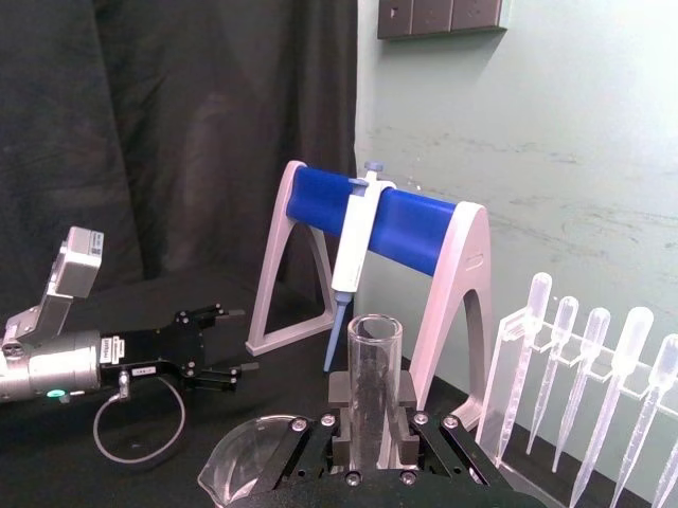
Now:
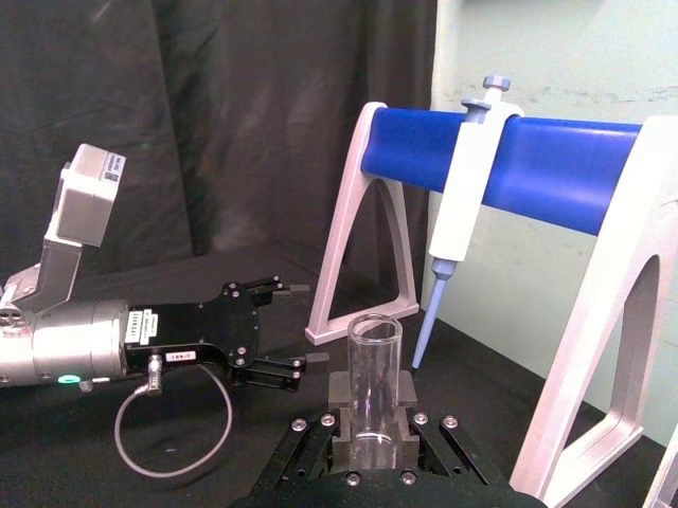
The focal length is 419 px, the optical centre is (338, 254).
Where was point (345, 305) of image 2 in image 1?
[279, 321]
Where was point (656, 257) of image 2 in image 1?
[473, 290]
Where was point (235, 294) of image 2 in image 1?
[185, 320]
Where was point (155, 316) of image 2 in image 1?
[122, 341]
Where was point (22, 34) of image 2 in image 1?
out of view
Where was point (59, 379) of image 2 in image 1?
[48, 393]
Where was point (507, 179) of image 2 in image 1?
[384, 233]
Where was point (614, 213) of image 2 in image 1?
[440, 264]
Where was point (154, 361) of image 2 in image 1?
[123, 376]
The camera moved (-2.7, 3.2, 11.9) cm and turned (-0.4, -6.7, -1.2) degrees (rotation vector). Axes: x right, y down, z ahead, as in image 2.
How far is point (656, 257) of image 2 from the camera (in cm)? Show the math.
In image 1: (473, 290)
Lens distortion: small
Without the rotation = (473, 290) rotated by (0.4, 6.7, 1.2) degrees = (529, 292)
Disparity in x = 529 - 656 = -127 px
Pixels from centre = 529 - 338 = 191 px
Depth = (focal length * move right - pixels from centre * move ahead) / disparity = (419 * (-2.7) - 191 * 11.9) / (-127) = (-1131.3 - 2272.9) / (-127) = -3404.2 / (-127) = 26.8 cm
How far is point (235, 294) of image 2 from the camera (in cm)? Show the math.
In image 1: (185, 320)
Lens distortion: small
Without the rotation = (185, 320) rotated by (0.4, 6.7, 1.2) degrees = (237, 312)
Disparity in y = 312 - 294 = 18 px
Pixels from centre = 312 - 254 = 58 px
Depth = (focal length * move down - pixels from centre * move ahead) / disparity = (419 * 3.2 - 58 * 11.9) / 18 = (1340.8 - 690.2) / 18 = 650.6 / 18 = 36.1 cm
